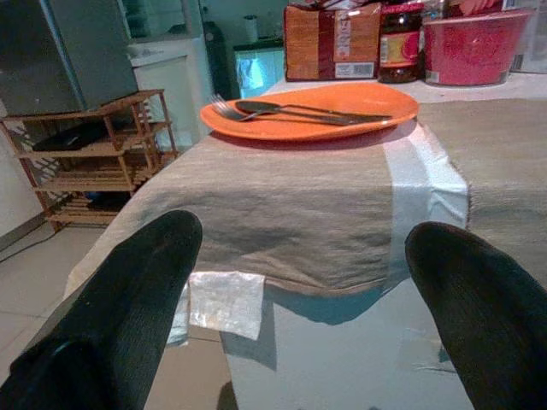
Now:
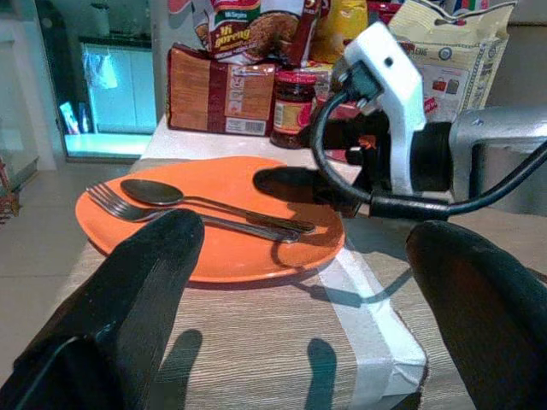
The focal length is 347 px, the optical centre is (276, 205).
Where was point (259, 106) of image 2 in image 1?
[366, 47]
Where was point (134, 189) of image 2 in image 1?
[244, 106]
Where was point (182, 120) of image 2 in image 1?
[297, 72]
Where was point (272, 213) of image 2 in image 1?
[354, 111]
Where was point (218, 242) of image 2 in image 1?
[298, 127]
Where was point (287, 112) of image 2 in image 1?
[391, 45]
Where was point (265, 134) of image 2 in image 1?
[373, 76]
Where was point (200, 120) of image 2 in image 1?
[312, 69]
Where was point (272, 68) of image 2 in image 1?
[378, 7]
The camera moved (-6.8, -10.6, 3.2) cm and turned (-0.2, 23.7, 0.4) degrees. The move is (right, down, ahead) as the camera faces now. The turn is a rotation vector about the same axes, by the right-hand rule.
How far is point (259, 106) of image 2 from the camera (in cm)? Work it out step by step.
In image 1: (366, 47)
Lens distortion: small
Without the rotation = (366, 47) rotated by (0.2, -23.7, -0.4) degrees = (219, 48)
Shift in y = 48 - 106 = -58 px
Pixels from centre = 48 - 205 = -157 px
Depth = (focal length × move down - pixels from centre × move ahead) / shift = (347 × (-10.6) - (-157) × 3.2) / (-58) = (-3678.2 - (-502.4)) / (-58) = -3175.8 / (-58) = 54.8 cm
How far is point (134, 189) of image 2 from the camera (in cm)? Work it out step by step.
In image 1: (244, 106)
Lens distortion: small
Without the rotation = (244, 106) rotated by (0.2, -23.7, -0.4) degrees = (83, 92)
Shift in y = 92 - 189 = -97 px
Pixels from centre = 92 - 205 = -113 px
Depth = (focal length × move down - pixels from centre × move ahead) / shift = (347 × (-10.6) - (-113) × 3.2) / (-97) = (-3678.2 - (-361.6)) / (-97) = -3316.6 / (-97) = 34.2 cm
